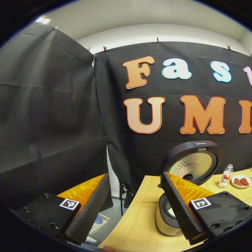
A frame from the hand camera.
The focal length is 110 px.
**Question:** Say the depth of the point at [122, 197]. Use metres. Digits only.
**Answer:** 1.165

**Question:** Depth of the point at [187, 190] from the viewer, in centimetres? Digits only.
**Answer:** 8.5

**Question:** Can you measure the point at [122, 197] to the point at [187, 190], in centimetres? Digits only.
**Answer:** 144.8

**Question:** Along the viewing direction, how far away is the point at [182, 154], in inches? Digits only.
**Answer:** 11.3

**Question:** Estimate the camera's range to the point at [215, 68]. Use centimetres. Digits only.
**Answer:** 58.1

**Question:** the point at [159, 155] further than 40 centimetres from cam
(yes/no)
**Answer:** Yes

